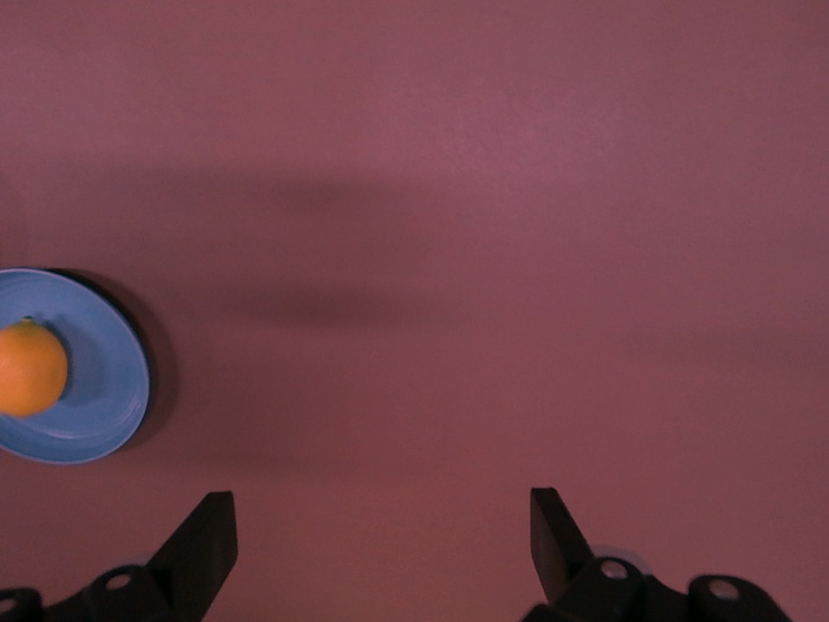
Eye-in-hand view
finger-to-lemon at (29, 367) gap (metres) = 0.43
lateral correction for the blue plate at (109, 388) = left
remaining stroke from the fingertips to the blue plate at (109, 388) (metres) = 0.33
